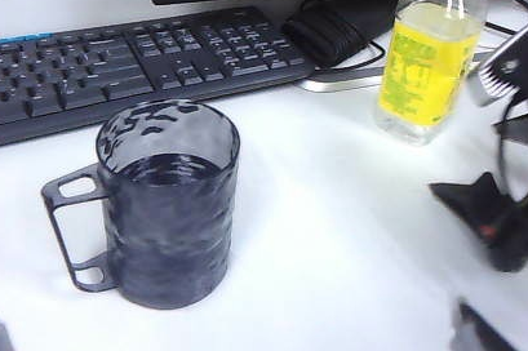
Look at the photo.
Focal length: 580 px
> Suppose a fan blew on the dark grey dimpled cup from the side that faces away from the centre of the picture. Which way would it get pushed, left or right?
(A) left
(B) right
(B)
> A person stands in front of the camera, facing it. Which of their hands, right or left, is nearer to the dark grey dimpled cup?
(A) right
(B) left
(A)
